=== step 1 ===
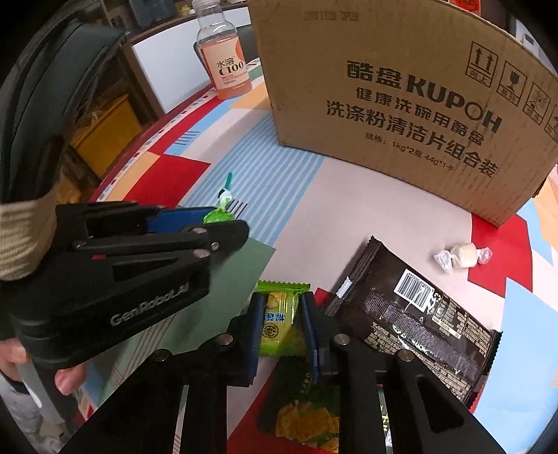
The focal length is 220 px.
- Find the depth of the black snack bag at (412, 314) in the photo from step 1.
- 3.9 in
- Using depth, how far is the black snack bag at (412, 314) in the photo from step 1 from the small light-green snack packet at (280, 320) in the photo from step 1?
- 2.9 in
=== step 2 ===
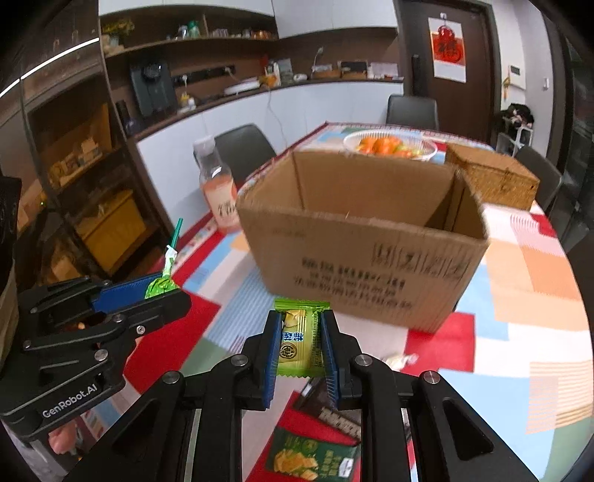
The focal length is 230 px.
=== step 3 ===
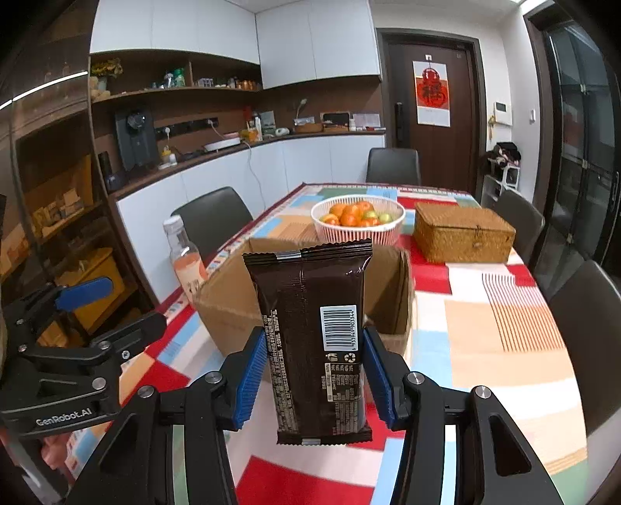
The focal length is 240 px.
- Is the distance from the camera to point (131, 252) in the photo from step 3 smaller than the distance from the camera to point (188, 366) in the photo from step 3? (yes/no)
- No
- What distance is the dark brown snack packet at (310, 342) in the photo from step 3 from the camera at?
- 4.4 in
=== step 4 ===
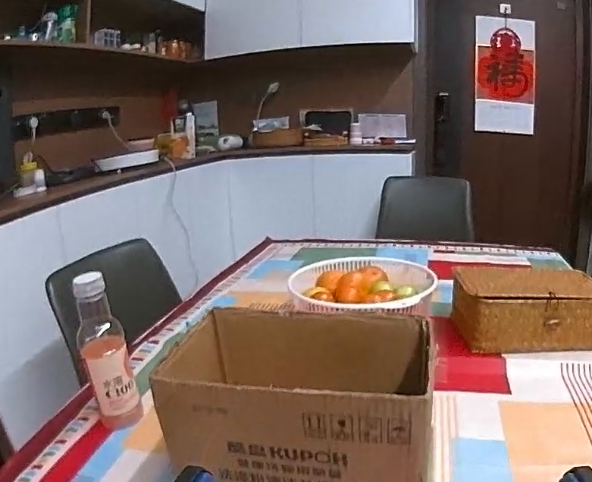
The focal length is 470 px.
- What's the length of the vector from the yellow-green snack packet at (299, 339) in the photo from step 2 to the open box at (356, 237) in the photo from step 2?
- 3.9 in
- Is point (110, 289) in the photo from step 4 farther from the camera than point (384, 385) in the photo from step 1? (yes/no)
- Yes
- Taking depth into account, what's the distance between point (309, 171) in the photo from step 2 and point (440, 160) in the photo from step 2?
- 21.6 in
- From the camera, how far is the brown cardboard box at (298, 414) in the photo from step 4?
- 13.1 in
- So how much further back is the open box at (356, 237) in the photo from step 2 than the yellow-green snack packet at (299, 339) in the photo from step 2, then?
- 2.6 in
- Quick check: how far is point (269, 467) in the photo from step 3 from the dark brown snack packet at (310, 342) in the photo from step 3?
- 8.9 in
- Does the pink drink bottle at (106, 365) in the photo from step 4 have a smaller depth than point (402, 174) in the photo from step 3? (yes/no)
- Yes
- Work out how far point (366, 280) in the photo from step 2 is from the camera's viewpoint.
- 8.3 in
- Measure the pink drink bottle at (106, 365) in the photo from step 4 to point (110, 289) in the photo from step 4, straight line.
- 22.8 in
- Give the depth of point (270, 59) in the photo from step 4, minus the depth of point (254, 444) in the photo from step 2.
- 86.6 in
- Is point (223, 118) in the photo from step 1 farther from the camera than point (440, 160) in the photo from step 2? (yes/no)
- No
